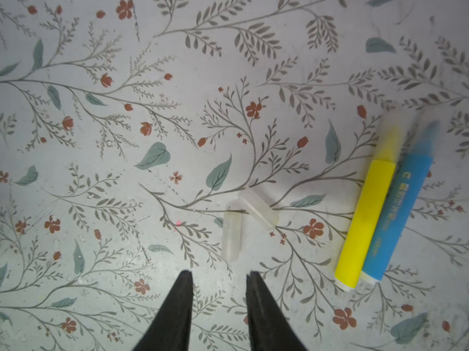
Operator: In a straight line, how far is the blue marker pen near (404,190) from the fingertips in metres?
Robot: Roughly 0.152m.
Operator: Vertically, in the gripper's view, how far is the bright yellow marker pen near (396,121) from the jaws' center line in metres?
Robot: A correction of 0.052m up.
Operator: Work out how far the bright yellow marker pen near (396,121) is from the camera's viewpoint. Report lengths in metres.
Robot: Around 0.154m.
